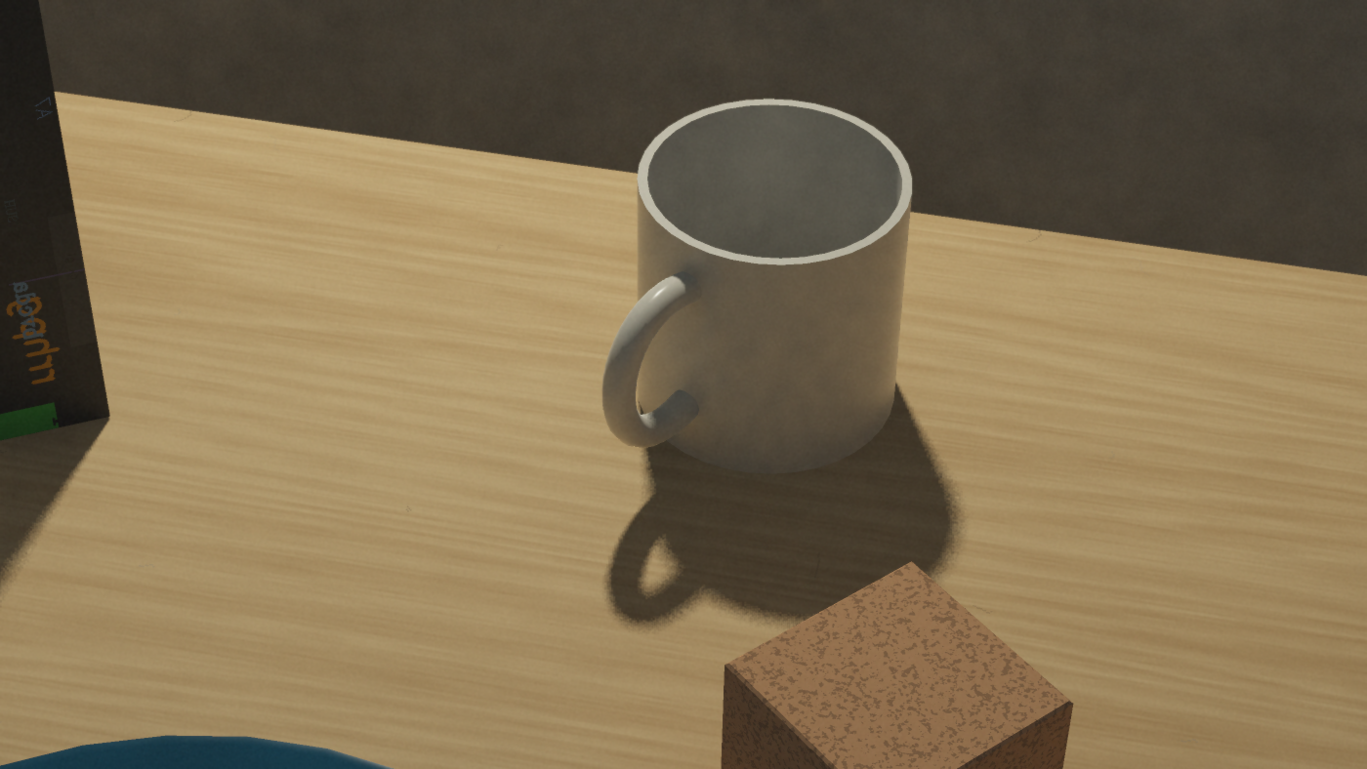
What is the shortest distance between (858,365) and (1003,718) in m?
0.181

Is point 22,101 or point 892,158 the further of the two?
point 892,158

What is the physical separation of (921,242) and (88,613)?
0.310m

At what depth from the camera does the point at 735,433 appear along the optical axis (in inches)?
32.10

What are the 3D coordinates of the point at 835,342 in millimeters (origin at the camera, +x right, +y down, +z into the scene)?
(45, -13, 795)

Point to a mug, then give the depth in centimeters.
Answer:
[764, 323], 78.5 centimeters

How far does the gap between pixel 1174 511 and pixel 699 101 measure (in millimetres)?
499

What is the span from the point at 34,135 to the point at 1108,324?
34.9cm

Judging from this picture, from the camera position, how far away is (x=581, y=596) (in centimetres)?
78.4

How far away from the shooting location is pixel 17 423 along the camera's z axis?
0.828m

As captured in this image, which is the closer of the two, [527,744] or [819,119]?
[527,744]

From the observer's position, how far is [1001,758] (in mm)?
649

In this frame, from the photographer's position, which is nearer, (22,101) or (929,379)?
(22,101)

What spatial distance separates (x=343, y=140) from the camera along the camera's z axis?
0.952 m

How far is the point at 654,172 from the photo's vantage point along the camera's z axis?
81.5 cm

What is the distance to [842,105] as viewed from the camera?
4.085ft

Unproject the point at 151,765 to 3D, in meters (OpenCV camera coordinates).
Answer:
(-0.140, 0.101, 0.706)

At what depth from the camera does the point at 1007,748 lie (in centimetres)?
64.8
